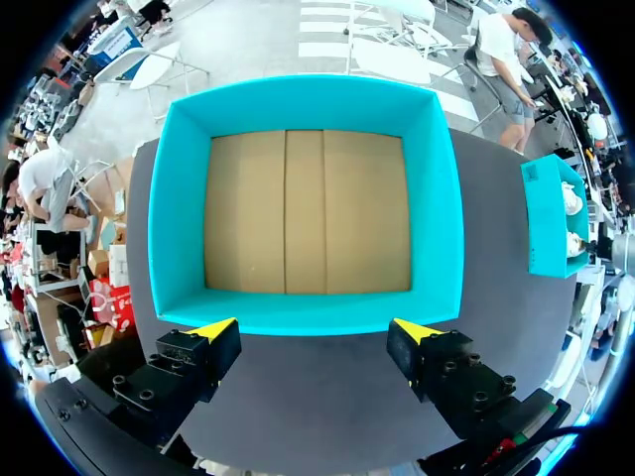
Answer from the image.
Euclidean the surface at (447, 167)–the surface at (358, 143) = 17.1cm
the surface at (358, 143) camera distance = 33.1cm
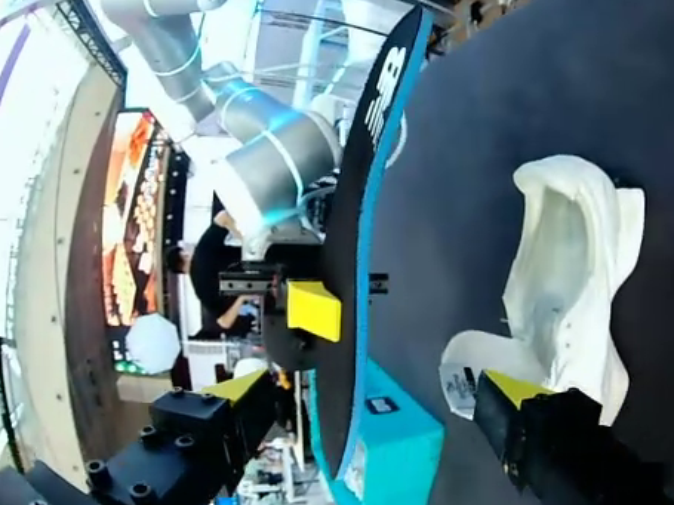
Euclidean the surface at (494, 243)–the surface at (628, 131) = 22.4cm
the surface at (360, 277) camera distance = 12.3cm
